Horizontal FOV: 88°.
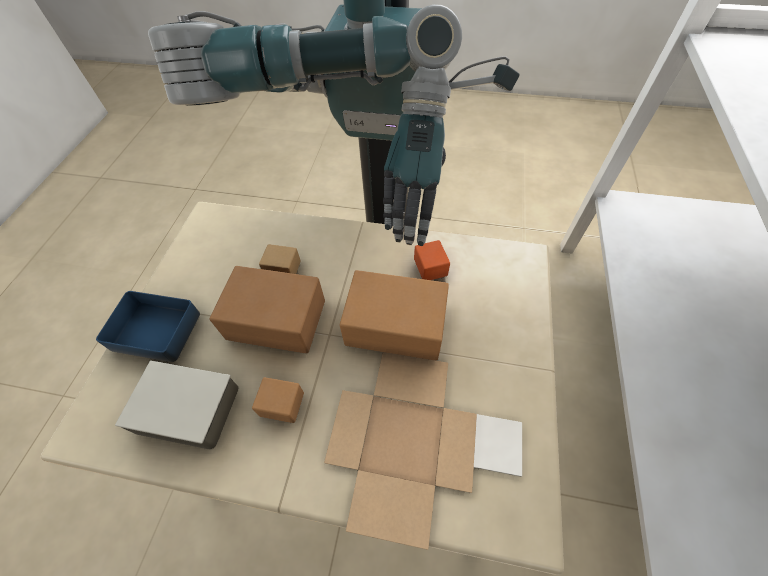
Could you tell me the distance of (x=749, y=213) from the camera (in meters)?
1.552

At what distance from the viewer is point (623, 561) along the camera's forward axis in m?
1.250

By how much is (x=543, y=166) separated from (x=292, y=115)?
63.17 inches

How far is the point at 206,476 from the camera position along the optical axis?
679mm

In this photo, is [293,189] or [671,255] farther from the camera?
[293,189]

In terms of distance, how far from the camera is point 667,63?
1183 mm

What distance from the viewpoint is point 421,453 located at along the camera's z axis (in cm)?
68.7

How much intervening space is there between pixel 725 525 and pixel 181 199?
2.546m

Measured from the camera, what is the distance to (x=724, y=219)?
153.8cm

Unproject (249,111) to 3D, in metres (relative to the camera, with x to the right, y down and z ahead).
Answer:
(-0.892, -1.171, 2.650)

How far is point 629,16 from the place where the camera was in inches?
87.30

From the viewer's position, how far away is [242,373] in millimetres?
780

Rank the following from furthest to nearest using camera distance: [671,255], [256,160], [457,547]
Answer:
[256,160], [671,255], [457,547]

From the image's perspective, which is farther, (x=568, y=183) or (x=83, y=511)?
(x=568, y=183)

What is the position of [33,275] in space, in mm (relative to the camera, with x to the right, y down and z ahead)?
(-1701, -61, 1938)

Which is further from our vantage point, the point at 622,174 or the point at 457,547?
the point at 622,174

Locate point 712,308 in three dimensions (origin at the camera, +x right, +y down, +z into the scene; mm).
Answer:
(1090, 68, 1325)

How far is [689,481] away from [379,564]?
91.9cm

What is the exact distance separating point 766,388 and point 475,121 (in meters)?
1.985

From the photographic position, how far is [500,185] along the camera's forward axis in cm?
219.8

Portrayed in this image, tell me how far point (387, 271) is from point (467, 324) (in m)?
0.215

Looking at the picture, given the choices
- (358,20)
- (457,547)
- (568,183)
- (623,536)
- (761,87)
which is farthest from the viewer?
(568,183)

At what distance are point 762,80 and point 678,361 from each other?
0.775m
